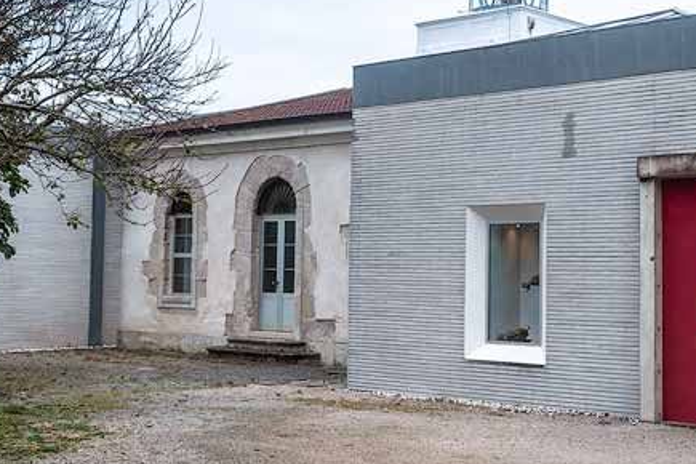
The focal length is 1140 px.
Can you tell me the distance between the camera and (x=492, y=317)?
44.9 feet

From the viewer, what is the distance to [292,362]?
18.6 m

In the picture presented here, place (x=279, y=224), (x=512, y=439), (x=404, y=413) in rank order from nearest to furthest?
(x=512, y=439) → (x=404, y=413) → (x=279, y=224)

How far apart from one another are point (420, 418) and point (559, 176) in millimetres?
3121

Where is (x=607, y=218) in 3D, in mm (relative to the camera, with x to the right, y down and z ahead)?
(2822, -146, 12240)

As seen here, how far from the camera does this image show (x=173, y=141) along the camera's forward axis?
68.4 ft

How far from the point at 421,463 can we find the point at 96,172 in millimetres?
5121

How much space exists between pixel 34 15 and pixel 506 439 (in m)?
5.60

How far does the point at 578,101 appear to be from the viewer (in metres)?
12.7

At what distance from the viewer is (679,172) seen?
11213 mm

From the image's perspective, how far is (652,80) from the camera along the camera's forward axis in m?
12.0

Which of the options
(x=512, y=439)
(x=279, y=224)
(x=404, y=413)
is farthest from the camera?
(x=279, y=224)

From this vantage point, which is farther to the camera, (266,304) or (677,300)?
(266,304)

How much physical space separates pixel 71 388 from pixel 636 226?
754 cm

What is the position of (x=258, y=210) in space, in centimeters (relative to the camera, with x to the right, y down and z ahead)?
(-151, -38, 1990)

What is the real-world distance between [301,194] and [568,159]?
7.07m

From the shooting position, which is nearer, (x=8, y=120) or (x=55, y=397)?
(x=8, y=120)

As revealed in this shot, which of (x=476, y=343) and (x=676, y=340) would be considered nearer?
(x=676, y=340)

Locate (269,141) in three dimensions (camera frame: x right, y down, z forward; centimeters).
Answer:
(-130, -153, 1947)

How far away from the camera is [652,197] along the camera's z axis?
11624 millimetres

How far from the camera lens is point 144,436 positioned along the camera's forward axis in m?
10.8

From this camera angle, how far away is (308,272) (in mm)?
18711

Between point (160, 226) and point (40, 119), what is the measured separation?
9479 millimetres
